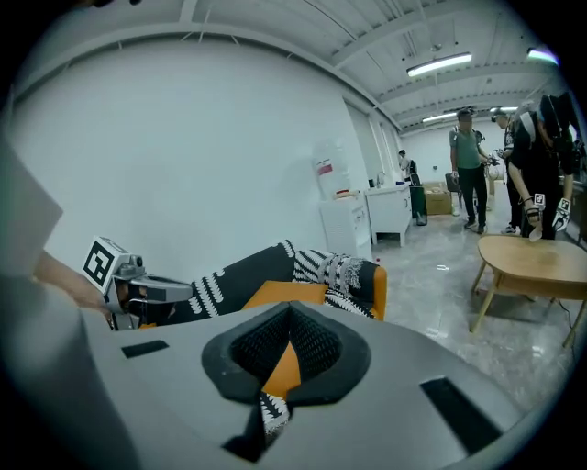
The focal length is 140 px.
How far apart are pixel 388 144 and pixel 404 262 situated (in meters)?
3.480

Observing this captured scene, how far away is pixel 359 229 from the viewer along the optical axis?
1034 millimetres

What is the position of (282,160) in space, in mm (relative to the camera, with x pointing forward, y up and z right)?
(1008, 555, -68)

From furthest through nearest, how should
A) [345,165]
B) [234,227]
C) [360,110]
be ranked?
[360,110], [345,165], [234,227]

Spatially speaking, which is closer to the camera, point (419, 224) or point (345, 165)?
point (345, 165)

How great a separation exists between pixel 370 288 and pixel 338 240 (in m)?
0.639

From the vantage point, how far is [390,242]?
1.732 metres

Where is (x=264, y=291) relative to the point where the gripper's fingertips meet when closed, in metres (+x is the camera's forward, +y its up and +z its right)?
(0.574, -0.260, -0.134)

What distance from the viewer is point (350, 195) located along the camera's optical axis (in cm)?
100.1

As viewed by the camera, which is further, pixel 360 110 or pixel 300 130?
pixel 360 110

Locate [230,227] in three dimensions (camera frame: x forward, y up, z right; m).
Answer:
(0.795, 0.025, -0.368)

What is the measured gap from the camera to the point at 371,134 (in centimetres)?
262.2

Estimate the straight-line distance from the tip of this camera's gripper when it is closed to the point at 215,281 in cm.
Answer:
74.7

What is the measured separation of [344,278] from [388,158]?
12.089 ft

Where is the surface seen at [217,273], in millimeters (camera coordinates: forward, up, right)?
(720, -239, -423)

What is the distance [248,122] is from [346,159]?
0.807 meters

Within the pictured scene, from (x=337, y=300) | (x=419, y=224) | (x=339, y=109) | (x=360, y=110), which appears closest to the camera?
(x=337, y=300)

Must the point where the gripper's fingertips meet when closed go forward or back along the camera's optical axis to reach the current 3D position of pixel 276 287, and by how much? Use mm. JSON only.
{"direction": "forward", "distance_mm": 584}

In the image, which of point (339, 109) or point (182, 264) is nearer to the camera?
point (182, 264)

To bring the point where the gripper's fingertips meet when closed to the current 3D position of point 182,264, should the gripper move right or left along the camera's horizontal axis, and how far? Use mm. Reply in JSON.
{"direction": "left", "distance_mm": 593}

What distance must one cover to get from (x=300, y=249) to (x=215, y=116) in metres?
1.161

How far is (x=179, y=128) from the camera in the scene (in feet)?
1.904

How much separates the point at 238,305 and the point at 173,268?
1.367 ft

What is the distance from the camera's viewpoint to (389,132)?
123.05 inches

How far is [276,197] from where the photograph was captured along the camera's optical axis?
97.6 cm

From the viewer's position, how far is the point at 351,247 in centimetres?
105.8

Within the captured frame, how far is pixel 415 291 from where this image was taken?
850 millimetres
